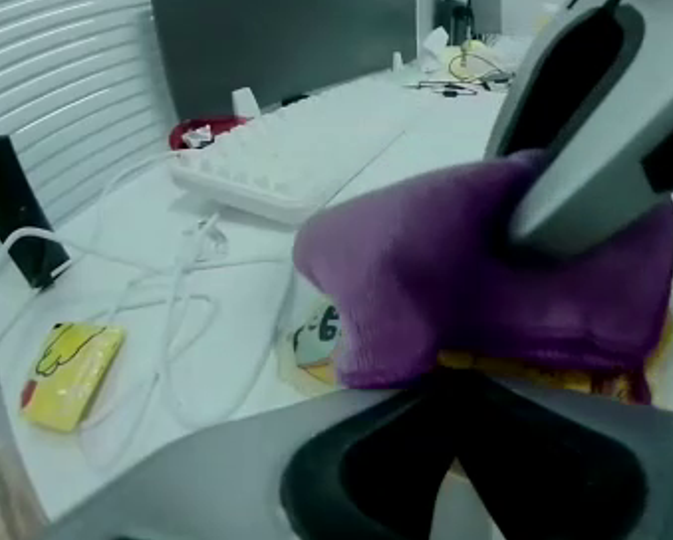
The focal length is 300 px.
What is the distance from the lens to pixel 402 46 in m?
0.72

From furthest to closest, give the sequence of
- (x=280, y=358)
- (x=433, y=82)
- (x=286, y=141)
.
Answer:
1. (x=433, y=82)
2. (x=286, y=141)
3. (x=280, y=358)

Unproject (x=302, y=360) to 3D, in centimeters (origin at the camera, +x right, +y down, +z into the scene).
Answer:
(-1.6, 4.0, 13.8)

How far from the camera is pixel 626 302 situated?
0.08 m

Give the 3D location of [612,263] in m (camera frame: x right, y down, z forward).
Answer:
(0.106, 0.001, 0.085)

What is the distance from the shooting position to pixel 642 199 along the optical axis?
0.201 ft

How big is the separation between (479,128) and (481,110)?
0.309 ft

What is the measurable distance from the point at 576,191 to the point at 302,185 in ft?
0.57

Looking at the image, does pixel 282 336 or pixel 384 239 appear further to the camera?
pixel 282 336

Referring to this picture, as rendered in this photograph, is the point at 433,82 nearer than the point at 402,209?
No

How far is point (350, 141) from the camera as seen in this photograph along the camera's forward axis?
25.6cm

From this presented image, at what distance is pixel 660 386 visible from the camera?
7.4 centimetres

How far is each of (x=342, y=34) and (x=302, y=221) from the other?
554mm

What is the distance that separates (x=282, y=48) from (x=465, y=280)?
0.53 metres

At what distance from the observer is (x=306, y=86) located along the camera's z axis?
52.7 cm

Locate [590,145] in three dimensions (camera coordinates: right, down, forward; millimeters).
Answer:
(78, -39, 66)

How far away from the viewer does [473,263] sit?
9.9cm

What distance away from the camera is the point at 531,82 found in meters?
0.09

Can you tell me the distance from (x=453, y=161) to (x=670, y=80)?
0.22 meters

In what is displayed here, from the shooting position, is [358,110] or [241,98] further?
[241,98]

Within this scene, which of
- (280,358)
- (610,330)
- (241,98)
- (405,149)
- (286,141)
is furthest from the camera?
(241,98)

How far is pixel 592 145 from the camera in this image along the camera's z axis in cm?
6.5

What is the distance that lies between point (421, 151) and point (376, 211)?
0.22 meters
